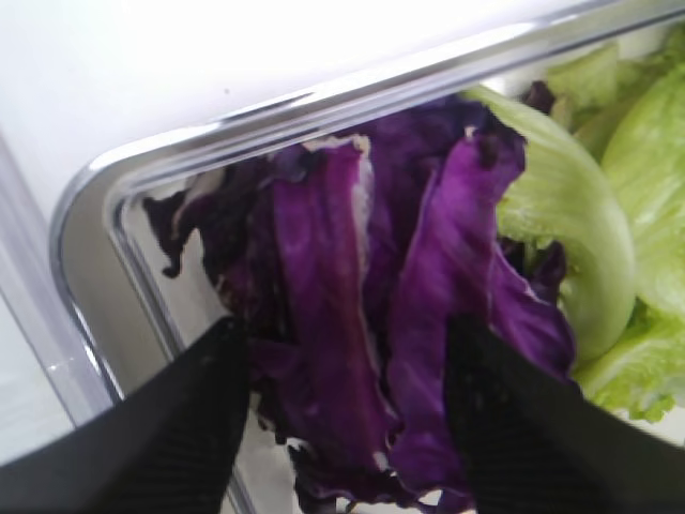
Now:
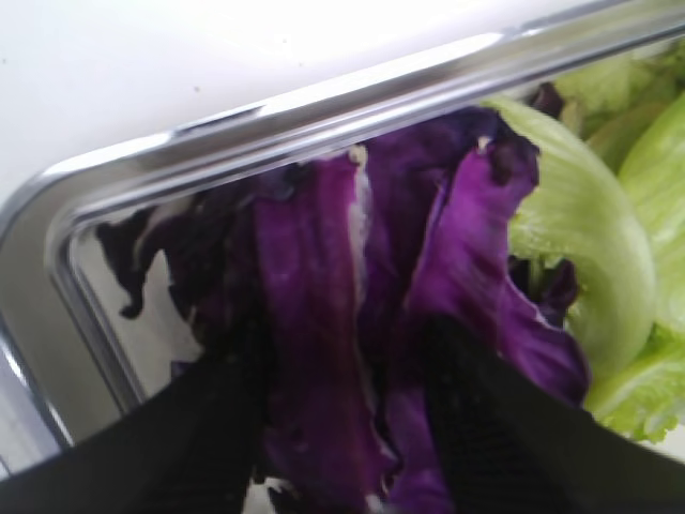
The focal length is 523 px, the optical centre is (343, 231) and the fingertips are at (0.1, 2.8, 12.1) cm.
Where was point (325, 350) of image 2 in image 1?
[333, 316]
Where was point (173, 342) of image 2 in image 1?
[205, 304]
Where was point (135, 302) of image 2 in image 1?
[174, 265]
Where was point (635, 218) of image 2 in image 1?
[615, 201]
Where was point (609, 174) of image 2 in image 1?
[591, 161]
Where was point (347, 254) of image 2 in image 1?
[351, 228]
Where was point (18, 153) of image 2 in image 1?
[76, 144]
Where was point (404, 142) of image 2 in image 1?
[404, 134]
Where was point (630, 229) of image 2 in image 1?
[611, 211]
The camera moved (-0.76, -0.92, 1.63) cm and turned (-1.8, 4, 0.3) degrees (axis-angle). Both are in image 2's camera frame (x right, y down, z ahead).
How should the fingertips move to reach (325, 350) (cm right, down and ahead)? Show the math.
In image 1: (333, 316)
Lens distortion: small
With the camera's turn undone = (333, 316) rotated by (1.8, -4, -0.3) degrees = (297, 300)
Shift in y = 300 - 350 = -50 px
Pixels from centre = 300 - 231 = 69 px
Depth = (focal length * move down - pixels from centre * move ahead) / shift = (523 * (-0.92) - 69 * 1.63) / (-50) = (-481.16 - 112.47) / (-50) = -593.63 / (-50) = 11.9 cm
Right of the camera = (x - centre x) * depth / focal length = (325 - 343) * 11.9 / 523 = -0.4 cm
Down from the camera = (y - centre y) * depth / focal length = (350 - 231) * 11.9 / 523 = 2.7 cm
From the fingertips = (right, down, depth) - fingertips = (-0.4, 2.7, 11.9) - (0.1, 2.8, 12.1) = (-0.5, -0.1, -0.2) cm
Between the fingers? yes
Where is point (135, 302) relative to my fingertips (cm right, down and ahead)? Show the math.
In image 1: (174, 265)
Lens distortion: small
With the camera's turn undone = (174, 265) rotated by (1.8, -4, -0.3) degrees = (133, 250)
Shift in y = 250 - 302 = -52 px
Pixels from centre = 250 - 231 = 19 px
Depth = (focal length * move down - pixels from centre * move ahead) / shift = (523 * (-0.92) - 19 * 1.63) / (-52) = (-481.16 - 30.97) / (-52) = -512.13 / (-52) = 9.8 cm
Right of the camera = (x - centre x) * depth / focal length = (135 - 343) * 9.8 / 523 = -3.9 cm
Down from the camera = (y - centre y) * depth / focal length = (302 - 231) * 9.8 / 523 = 1.3 cm
From the fingertips = (right, down, depth) - fingertips = (-3.9, 1.3, 9.8) - (0.1, 2.8, 12.1) = (-4.0, -1.5, -2.3) cm
Between the fingers? no
